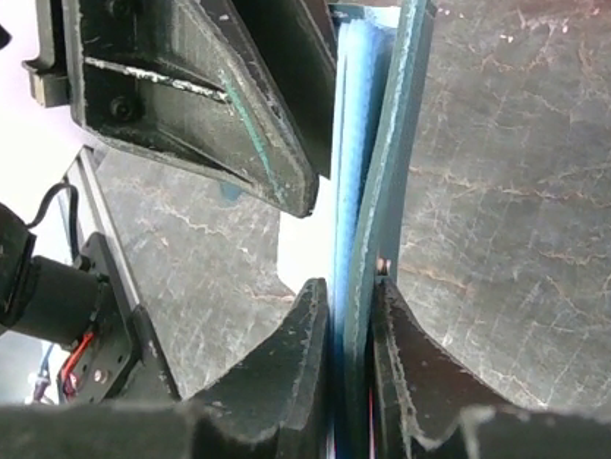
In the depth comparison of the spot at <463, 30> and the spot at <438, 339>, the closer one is the spot at <438, 339>.
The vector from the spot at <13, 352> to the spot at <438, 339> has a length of 546 mm.
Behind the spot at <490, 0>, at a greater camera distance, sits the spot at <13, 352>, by 341 mm.
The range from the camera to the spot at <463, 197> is 299 mm.
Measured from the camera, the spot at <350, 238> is 109 mm away.
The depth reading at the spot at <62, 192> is 774 mm.
